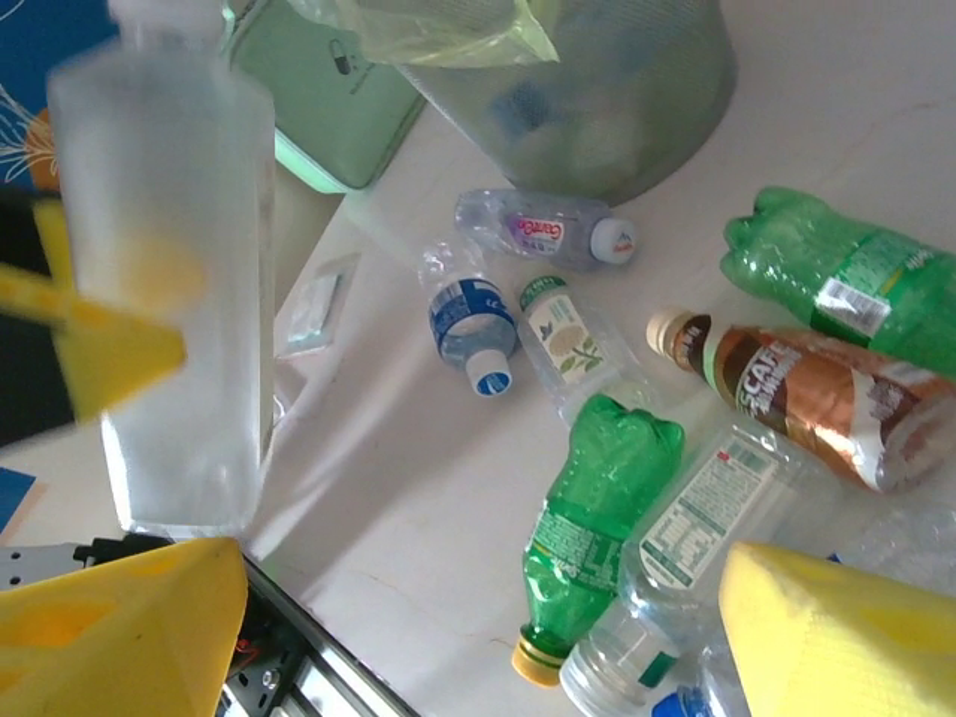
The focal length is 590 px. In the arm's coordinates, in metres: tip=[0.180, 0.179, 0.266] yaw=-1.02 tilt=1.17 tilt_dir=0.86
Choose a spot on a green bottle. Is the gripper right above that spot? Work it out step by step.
Green bottle: at (625, 451)
Where the gripper would land: (807, 694)
Offset right in the image ≈ -0.047 m
Offset up in the image ≈ 0.110 m
Image right, in the arm's axes = (cos(yaw), sin(yaw)) = (cos(-1.02), sin(-1.02)) = (0.523, -0.852)
Image up, in the arm's axes = (-sin(yaw), cos(yaw)) = (0.852, 0.523)
Move = offset right × image right + offset up × image up = -0.047 × (0.523, -0.852) + 0.110 × (0.852, 0.523) = (0.069, 0.098) m
New position = tip + move = (0.180, 0.179) + (0.069, 0.098) = (0.249, 0.277) m
Distance to move = √(0.069² + 0.098²) = 0.120 m
Lined up (within 0.02 m)? 0.120 ≥ 0.02, so no
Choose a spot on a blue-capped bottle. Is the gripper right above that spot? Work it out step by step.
Blue-capped bottle: at (472, 324)
Where the gripper would land: (807, 694)
Offset right in the image ≈ -0.152 m
Offset up in the image ≈ 0.244 m
Image right, in the arm's axes = (cos(yaw), sin(yaw)) = (cos(-1.02), sin(-1.02)) = (0.523, -0.852)
Image up, in the arm's axes = (-sin(yaw), cos(yaw)) = (0.852, 0.523)
Move = offset right × image right + offset up × image up = -0.152 × (0.523, -0.852) + 0.244 × (0.852, 0.523) = (0.128, 0.257) m
New position = tip + move = (0.180, 0.179) + (0.128, 0.257) = (0.308, 0.436) m
Distance to move = √(0.128² + 0.257²) = 0.287 m
Lined up (within 0.02 m)? 0.287 ≥ 0.02, so no
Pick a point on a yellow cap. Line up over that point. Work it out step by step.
Yellow cap: at (535, 665)
Where the gripper would land: (807, 694)
Offset right in the image ≈ -0.127 m
Offset up in the image ≈ 0.017 m
Image right, in the arm's axes = (cos(yaw), sin(yaw)) = (cos(-1.02), sin(-1.02)) = (0.523, -0.852)
Image up, in the arm's axes = (-sin(yaw), cos(yaw)) = (0.852, 0.523)
Move = offset right × image right + offset up × image up = -0.127 × (0.523, -0.852) + 0.017 × (0.852, 0.523) = (-0.052, 0.117) m
New position = tip + move = (0.180, 0.179) + (-0.052, 0.117) = (0.128, 0.296) m
Distance to move = √((-0.052)² + 0.117²) = 0.128 m
Lined up before the move (within 0.02 m)? 0.128 ≥ 0.02, so no
